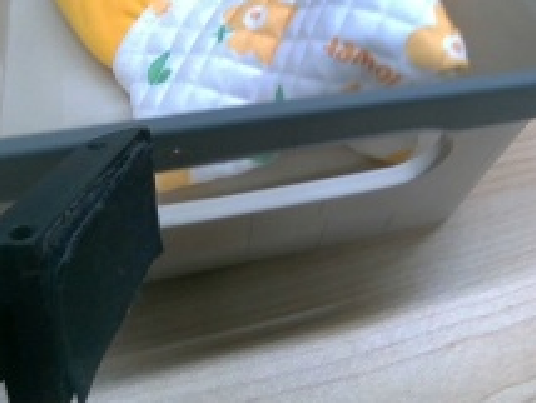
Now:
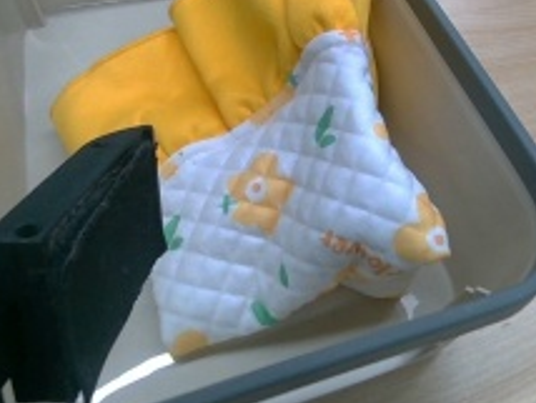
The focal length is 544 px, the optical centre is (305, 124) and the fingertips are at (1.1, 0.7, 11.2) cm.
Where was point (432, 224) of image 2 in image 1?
[449, 32]
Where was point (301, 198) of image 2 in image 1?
[305, 17]
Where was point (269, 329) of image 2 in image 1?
[261, 167]
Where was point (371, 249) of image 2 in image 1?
[381, 56]
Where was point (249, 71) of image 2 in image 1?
out of view
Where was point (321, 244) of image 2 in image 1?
[325, 53]
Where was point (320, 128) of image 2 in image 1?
out of view
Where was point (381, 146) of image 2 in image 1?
out of view
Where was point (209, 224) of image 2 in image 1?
[201, 53]
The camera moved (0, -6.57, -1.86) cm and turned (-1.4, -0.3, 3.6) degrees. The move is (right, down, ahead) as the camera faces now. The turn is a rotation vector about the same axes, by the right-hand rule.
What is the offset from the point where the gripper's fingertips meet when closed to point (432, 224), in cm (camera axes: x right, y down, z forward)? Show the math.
In image 1: (449, 32)
Lens distortion: small
Without the rotation = (449, 32) rotated by (1.4, 0.3, -3.6) degrees = (446, 9)
Disparity in y = 9 - 224 = -215 px
Pixels from centre = 9 - 124 = -115 px
Depth = (focal length × move down - pixels from centre × move ahead) / disparity = (544 × (-6.57) - (-115) × (-1.86)) / (-215) = (-3574.08 - 213.9) / (-215) = -3787.98 / (-215) = 17.6 cm
Right of the camera = (x - centre x) × depth / focal length = (432 - 305) × 17.6 / 544 = 4.1 cm
Down from the camera = (y - centre y) × depth / focal length = (224 - 124) × 17.6 / 544 = 3.2 cm
Offset = (right, down, depth) - fingertips = (4.1, 3.2, 17.6) - (1.1, 0.7, 11.2) = (3.0, 2.5, 6.4) cm
Is that point where the fingertips would close? no
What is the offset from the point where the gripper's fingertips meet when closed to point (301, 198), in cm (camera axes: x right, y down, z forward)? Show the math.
In image 1: (305, 17)
Lens distortion: small
Without the rotation = (305, 17) rotated by (1.4, 0.3, -3.6) degrees = (301, 3)
Disparity in y = 3 - 198 = -195 px
Pixels from centre = 3 - 124 = -121 px
Depth = (focal length × move down - pixels from centre × move ahead) / disparity = (544 × (-6.57) - (-121) × (-1.86)) / (-195) = (-3574.08 - 225.06) / (-195) = -3799.14 / (-195) = 19.5 cm
Right of the camera = (x - centre x) × depth / focal length = (301 - 305) × 19.5 / 544 = -0.1 cm
Down from the camera = (y - centre y) × depth / focal length = (198 - 124) × 19.5 / 544 = 2.7 cm
Offset = (right, down, depth) - fingertips = (-0.1, 2.7, 19.5) - (1.1, 0.7, 11.2) = (-1.2, 2.0, 8.3) cm
Is that point where the fingertips would close? no
